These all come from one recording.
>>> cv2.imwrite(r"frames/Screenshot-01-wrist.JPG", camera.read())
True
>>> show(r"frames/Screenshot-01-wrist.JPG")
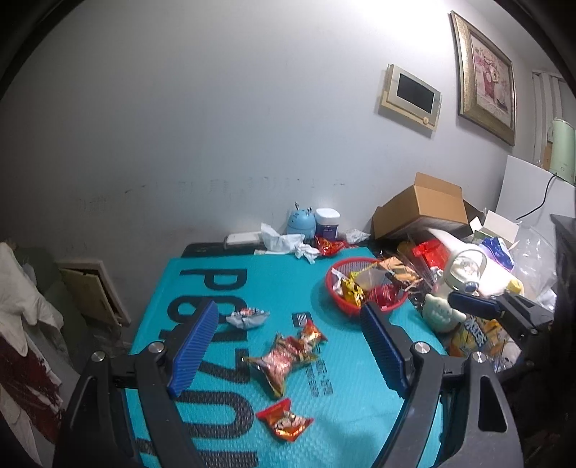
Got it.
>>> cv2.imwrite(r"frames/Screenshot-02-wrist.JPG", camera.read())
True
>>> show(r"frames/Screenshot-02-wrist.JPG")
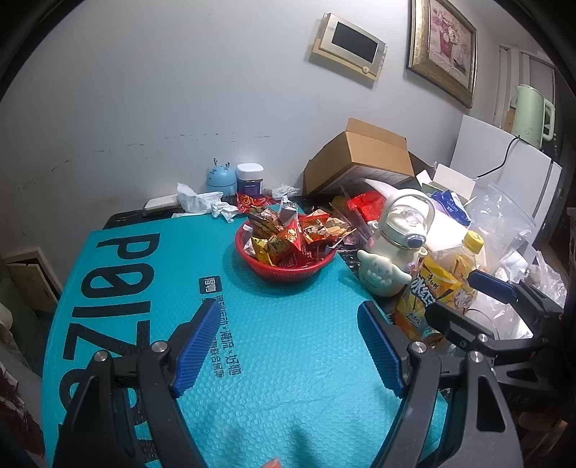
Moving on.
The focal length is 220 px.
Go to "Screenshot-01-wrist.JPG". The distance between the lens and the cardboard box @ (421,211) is 48.0 centimeters.
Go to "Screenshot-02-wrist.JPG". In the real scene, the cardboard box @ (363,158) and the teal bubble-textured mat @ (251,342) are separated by 43.7 centimeters, point to point.
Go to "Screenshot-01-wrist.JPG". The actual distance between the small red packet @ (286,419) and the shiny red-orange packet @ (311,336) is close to 15.1 centimeters.
